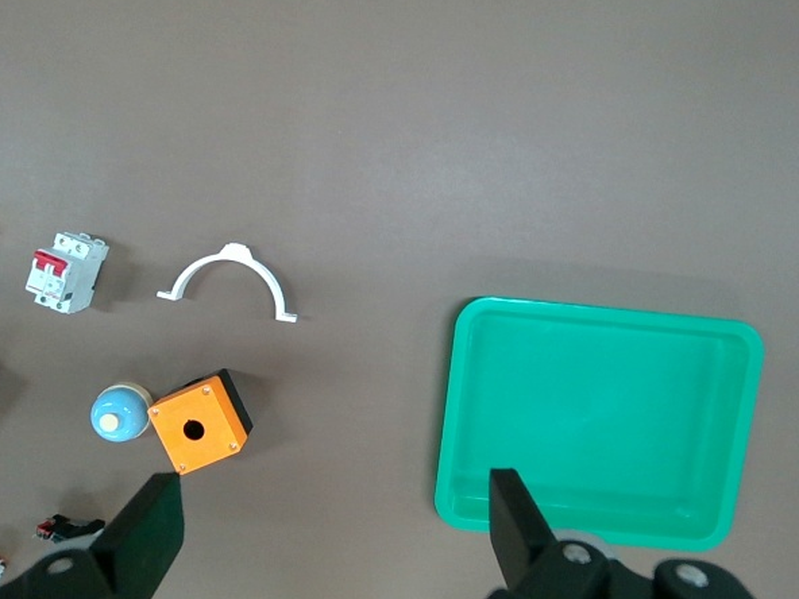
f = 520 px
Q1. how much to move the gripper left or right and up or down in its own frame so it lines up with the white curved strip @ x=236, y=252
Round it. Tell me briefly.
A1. The gripper should go 13cm to the left and 5cm up.

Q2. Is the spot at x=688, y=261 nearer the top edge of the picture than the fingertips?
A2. Yes.

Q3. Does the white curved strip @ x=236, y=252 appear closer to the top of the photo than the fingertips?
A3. Yes.

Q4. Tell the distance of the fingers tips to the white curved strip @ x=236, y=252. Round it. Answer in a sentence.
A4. The gap from the gripper tips to the white curved strip @ x=236, y=252 is around 43cm.

